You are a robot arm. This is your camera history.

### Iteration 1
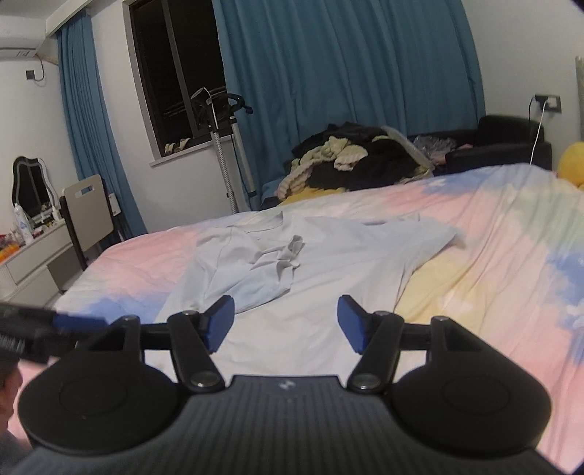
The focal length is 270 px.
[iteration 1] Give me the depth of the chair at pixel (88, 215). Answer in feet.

Around 3.7 ft.


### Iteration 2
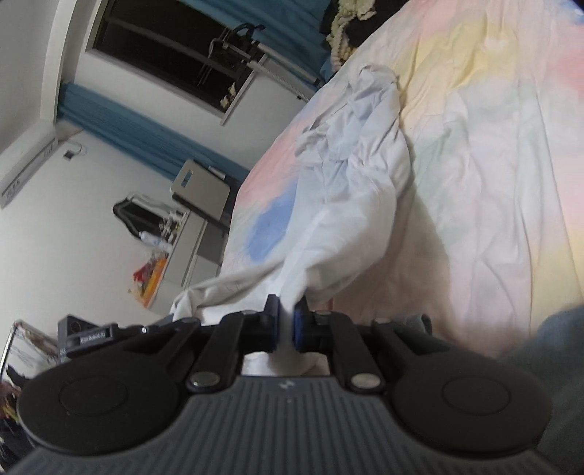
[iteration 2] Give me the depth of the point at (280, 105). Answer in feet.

That's 5.9 ft.

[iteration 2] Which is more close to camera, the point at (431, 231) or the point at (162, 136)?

The point at (431, 231).

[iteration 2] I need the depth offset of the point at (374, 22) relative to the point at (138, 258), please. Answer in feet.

My estimate is -2.4 ft.

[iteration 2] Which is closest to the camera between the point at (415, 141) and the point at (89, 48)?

Looks like the point at (415, 141).

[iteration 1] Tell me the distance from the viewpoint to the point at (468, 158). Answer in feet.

Roughly 2.9 ft from the viewpoint.

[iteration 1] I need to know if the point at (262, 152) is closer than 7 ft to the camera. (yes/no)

yes

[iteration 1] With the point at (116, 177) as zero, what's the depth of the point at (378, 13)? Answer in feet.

Approximately -1.7 ft.

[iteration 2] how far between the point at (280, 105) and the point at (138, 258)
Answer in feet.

Close to 4.8 ft.

